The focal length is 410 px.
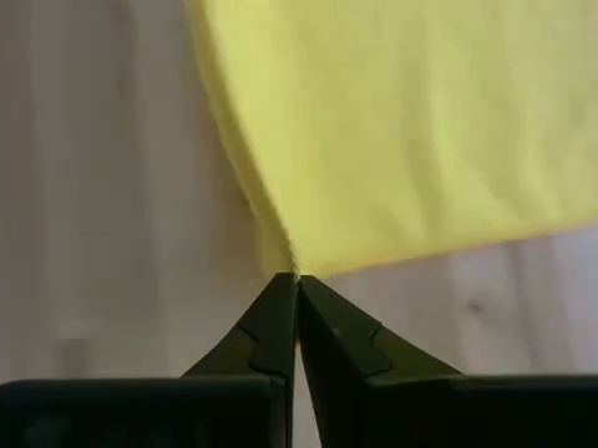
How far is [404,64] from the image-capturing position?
19.6 centimetres

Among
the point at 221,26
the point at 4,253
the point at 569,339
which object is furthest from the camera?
the point at 569,339

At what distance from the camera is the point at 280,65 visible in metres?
0.181

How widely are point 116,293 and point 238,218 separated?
59 millimetres

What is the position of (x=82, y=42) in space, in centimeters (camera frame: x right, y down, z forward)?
(-9.3, -7.8, 16.6)

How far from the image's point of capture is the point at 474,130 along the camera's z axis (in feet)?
0.666

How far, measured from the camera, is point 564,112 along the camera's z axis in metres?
0.220

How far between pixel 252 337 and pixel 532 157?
0.642 ft

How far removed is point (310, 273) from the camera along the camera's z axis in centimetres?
17.9

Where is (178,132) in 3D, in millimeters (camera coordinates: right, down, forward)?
(-52, -40, 173)

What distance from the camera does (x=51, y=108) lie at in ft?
0.527

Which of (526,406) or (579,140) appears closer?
(526,406)

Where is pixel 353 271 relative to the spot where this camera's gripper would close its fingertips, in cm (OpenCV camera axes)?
(2.2, 0.3, 7.5)

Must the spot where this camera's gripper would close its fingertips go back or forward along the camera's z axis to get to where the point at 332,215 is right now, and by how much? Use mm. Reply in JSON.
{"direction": "forward", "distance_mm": 72}

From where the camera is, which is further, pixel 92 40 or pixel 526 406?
pixel 92 40

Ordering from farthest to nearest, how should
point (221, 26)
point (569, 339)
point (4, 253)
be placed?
point (569, 339), point (221, 26), point (4, 253)

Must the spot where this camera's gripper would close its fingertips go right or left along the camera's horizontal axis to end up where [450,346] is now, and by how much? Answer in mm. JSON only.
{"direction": "right", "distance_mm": 68}

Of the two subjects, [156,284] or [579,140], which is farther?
[579,140]

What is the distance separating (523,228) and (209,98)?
162mm

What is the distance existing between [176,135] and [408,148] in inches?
4.16

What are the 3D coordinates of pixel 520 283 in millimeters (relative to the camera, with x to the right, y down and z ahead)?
(108, 29, 206)

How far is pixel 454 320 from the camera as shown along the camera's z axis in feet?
0.640

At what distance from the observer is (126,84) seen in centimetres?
16.9

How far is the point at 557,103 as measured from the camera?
219mm

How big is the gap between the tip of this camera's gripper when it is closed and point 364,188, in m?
0.088

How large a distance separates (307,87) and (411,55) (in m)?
0.056

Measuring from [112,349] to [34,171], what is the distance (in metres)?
0.079
